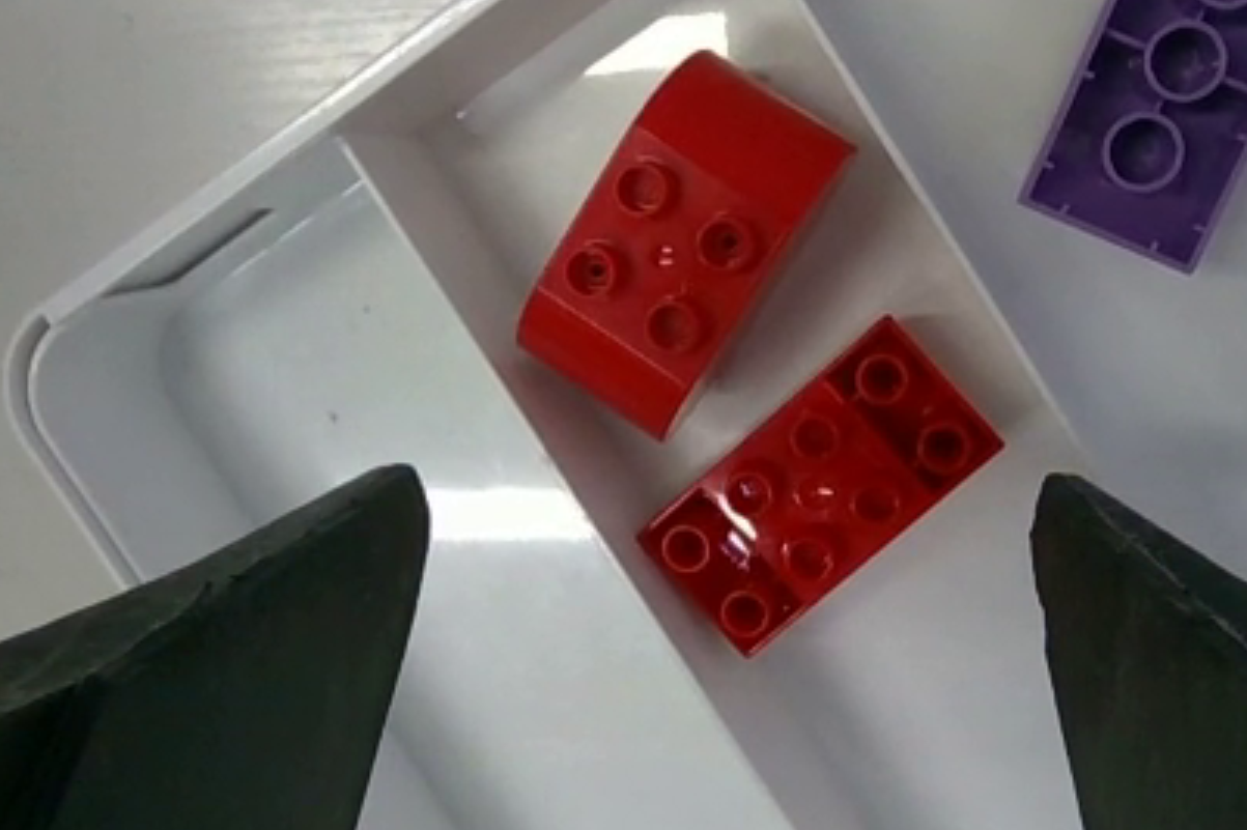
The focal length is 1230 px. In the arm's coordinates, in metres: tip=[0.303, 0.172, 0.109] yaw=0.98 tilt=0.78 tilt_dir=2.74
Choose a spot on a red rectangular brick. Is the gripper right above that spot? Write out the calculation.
Red rectangular brick: at (822, 486)
Where the gripper would land: (815, 410)
Offset right in the picture ≈ 0.001 m
Offset up in the picture ≈ -0.014 m
Picture right, in the arm's axes = (cos(yaw), sin(yaw)) = (cos(0.98), sin(0.98)) = (0.557, 0.830)
Picture up, in the arm's axes = (-sin(yaw), cos(yaw)) = (-0.830, 0.557)
Move = offset right · picture right + offset up · picture up = 0.001 · (0.557, 0.830) + (-0.014) · (-0.830, 0.557) = (0.012, -0.007) m
New position = tip + move = (0.303, 0.172) + (0.012, -0.007) = (0.315, 0.165) m
Distance to move = √(0.012² + (-0.007)²) = 0.014 m
Lined up (within 0.02 m)? 0.014 < 0.02, so yes
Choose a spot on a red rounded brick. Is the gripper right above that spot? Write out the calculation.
Red rounded brick: at (685, 244)
Where the gripper would land: (815, 410)
Offset right in the picture ≈ -0.018 m
Offset up in the picture ≈ 0.030 m
Picture right, in the arm's axes = (cos(yaw), sin(yaw)) = (cos(0.98), sin(0.98)) = (0.557, 0.830)
Picture up, in the arm's axes = (-sin(yaw), cos(yaw)) = (-0.830, 0.557)
Move = offset right · picture right + offset up · picture up = -0.018 · (0.557, 0.830) + 0.030 · (-0.830, 0.557) = (-0.035, 0.002) m
New position = tip + move = (0.303, 0.172) + (-0.035, 0.002) = (0.268, 0.174) m
Distance to move = √((-0.035)² + 0.002²) = 0.035 m
Lined up (within 0.02 m)? 0.035 ≥ 0.02, so no
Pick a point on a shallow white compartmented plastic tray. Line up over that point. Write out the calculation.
Shallow white compartmented plastic tray: at (219, 278)
Where the gripper would land: (815, 410)
Offset right in the picture ≈ -0.120 m
Offset up in the picture ≈ 0.022 m
Picture right, in the arm's axes = (cos(yaw), sin(yaw)) = (cos(0.98), sin(0.98)) = (0.557, 0.830)
Picture up, in the arm's axes = (-sin(yaw), cos(yaw)) = (-0.830, 0.557)
Move = offset right · picture right + offset up · picture up = -0.120 · (0.557, 0.830) + 0.022 · (-0.830, 0.557) = (-0.085, -0.087) m
New position = tip + move = (0.303, 0.172) + (-0.085, -0.087) = (0.218, 0.085) m
Distance to move = √((-0.085)² + (-0.087)²) = 0.122 m
Already lined up (within 0.02 m)? 0.122 ≥ 0.02, so no
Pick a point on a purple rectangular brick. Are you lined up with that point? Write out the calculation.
Purple rectangular brick: at (1195, 57)
Where the gripper would land: (815, 410)
Offset right in the picture ≈ 0.063 m
Offset up in the picture ≈ 0.061 m
Picture right, in the arm's axes = (cos(yaw), sin(yaw)) = (cos(0.98), sin(0.98)) = (0.557, 0.830)
Picture up, in the arm's axes = (-sin(yaw), cos(yaw)) = (-0.830, 0.557)
Move = offset right · picture right + offset up · picture up = 0.063 · (0.557, 0.830) + 0.061 · (-0.830, 0.557) = (-0.016, 0.086) m
New position = tip + move = (0.303, 0.172) + (-0.016, 0.086) = (0.287, 0.258) m
Distance to move = √((-0.016)² + 0.086²) = 0.087 m
Lined up (within 0.02 m)? 0.087 ≥ 0.02, so no
